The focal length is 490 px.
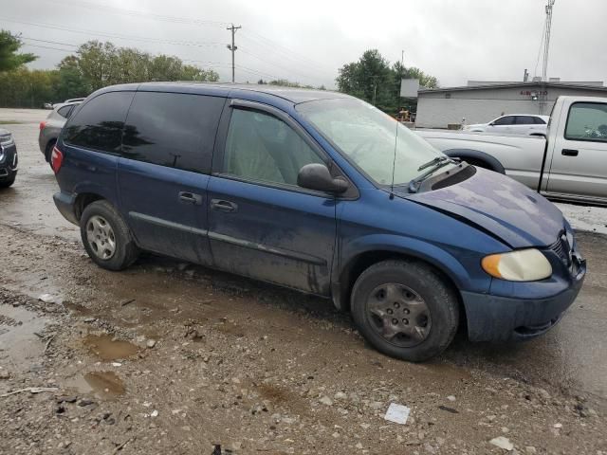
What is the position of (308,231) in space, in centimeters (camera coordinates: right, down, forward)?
(4, 3, 349)

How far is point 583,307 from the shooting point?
14.0 ft

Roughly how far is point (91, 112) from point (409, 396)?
12.7 ft

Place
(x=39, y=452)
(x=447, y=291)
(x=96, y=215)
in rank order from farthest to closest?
(x=96, y=215)
(x=447, y=291)
(x=39, y=452)

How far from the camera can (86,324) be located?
150 inches

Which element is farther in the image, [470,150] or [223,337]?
[470,150]

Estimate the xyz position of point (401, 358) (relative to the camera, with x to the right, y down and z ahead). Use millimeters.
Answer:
(665, 890, 3322)

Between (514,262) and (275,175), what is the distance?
1745 millimetres

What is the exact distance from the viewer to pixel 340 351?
3.47m

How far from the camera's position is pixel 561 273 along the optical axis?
123 inches

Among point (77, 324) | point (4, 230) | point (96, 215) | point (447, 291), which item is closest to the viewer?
point (447, 291)

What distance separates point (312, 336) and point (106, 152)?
2.57m

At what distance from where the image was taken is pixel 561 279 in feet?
10.2

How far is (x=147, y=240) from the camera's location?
14.6 ft

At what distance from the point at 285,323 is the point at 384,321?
2.87 ft

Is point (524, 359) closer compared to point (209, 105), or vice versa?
point (524, 359)

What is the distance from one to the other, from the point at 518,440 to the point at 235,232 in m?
2.33

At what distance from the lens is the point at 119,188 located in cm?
443

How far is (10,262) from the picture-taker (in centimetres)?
507

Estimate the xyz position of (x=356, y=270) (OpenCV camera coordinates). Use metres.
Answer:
(0.37, 0.31, 3.48)

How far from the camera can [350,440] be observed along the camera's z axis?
8.50 feet

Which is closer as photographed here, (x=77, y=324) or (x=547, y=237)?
(x=547, y=237)

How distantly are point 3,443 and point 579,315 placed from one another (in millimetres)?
4199
